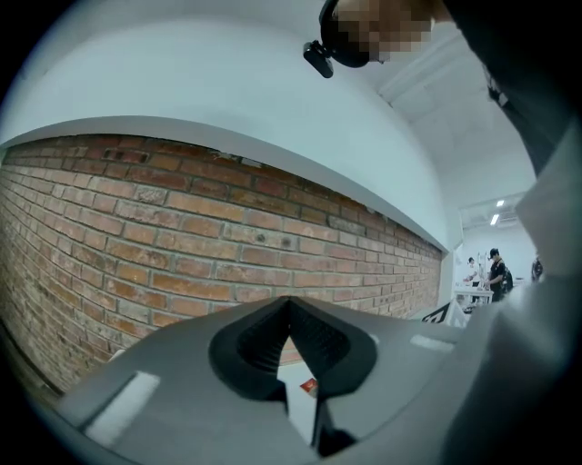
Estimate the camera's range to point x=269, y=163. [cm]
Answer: 39.7
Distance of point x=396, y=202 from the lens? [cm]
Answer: 53.3
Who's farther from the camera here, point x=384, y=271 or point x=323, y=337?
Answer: point x=384, y=271
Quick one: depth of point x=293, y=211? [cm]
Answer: 47.1
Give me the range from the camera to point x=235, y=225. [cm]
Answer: 38.8
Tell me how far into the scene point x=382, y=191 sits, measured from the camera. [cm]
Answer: 49.0
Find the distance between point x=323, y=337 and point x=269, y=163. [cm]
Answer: 43.7
